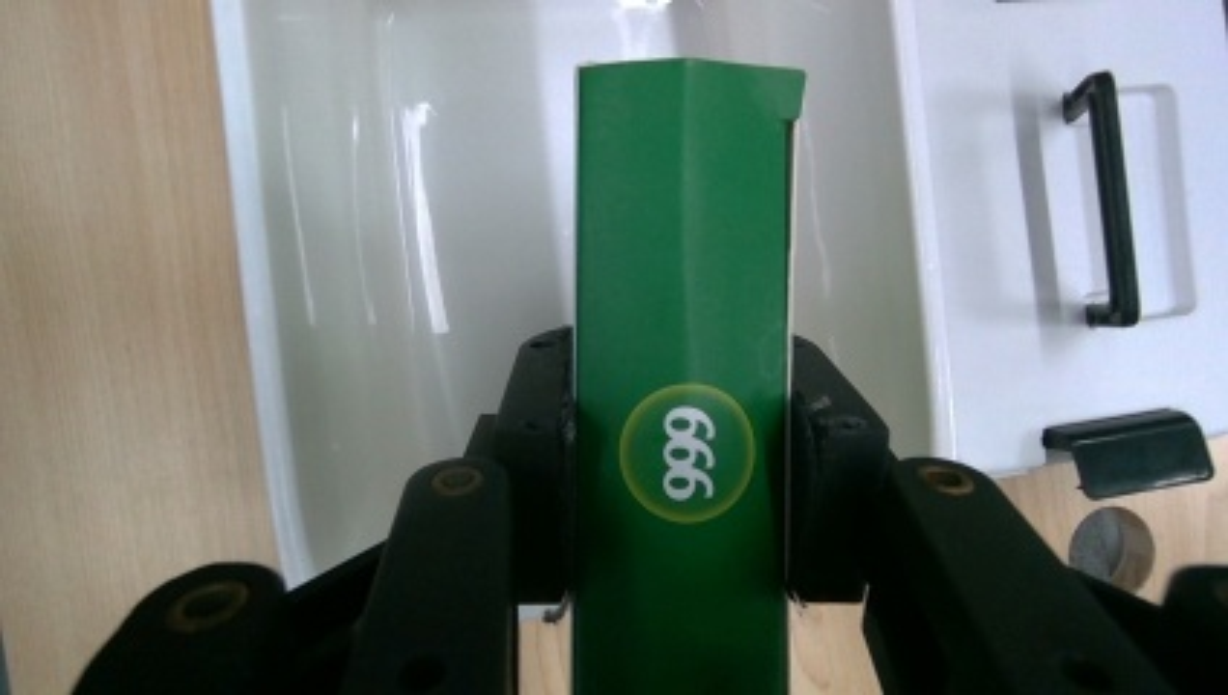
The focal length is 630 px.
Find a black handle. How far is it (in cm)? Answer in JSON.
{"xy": [1107, 204], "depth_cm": 25.2}
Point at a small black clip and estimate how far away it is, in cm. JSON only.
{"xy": [1128, 450], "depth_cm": 27.9}
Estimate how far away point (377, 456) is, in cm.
27.3
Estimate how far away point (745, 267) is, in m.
0.082
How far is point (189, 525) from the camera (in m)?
0.268
